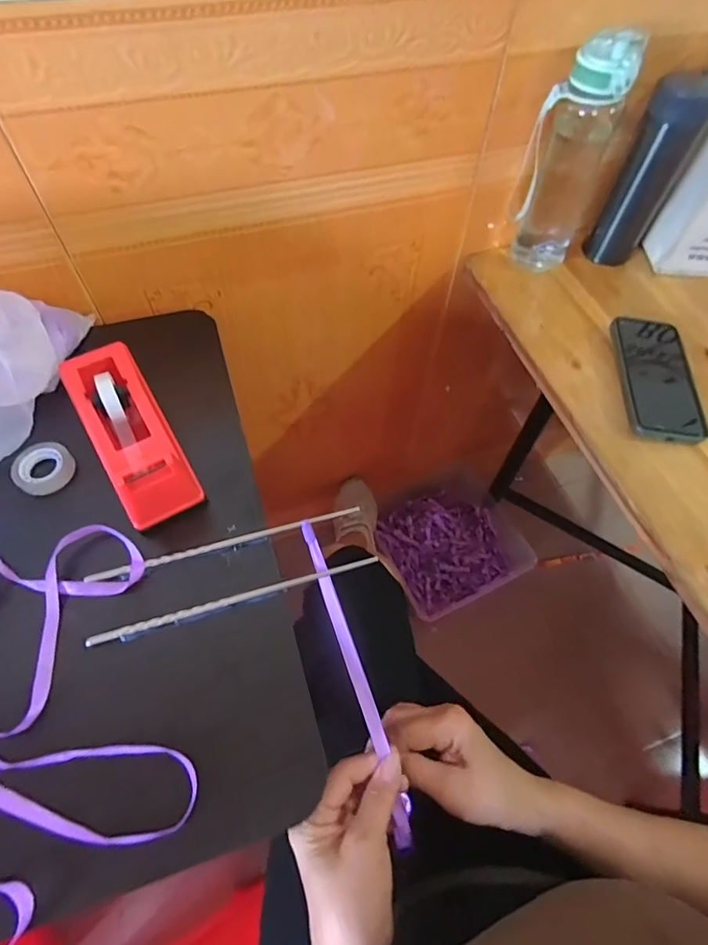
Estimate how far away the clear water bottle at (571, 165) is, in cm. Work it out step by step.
Edges: (616, 27), (525, 267)
Actual size ≈ 28.8 cm
Size in pixels = sqrt((616 - 525)^2 + (267 - 27)^2) = 257 px
Focal length ≈ 480 px
Distance = focal length * actual size / size in pixels = 480 * 28.8 / 257 = 53.8 cm
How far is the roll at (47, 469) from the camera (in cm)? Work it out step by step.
Edges: (10, 470), (76, 470)
Actual size ≈ 5.9 cm
Size in pixels = 76 - 10 = 66 px
Distance = focal length * actual size / size in pixels = 480 * 5.9 / 66 = 42.9 cm
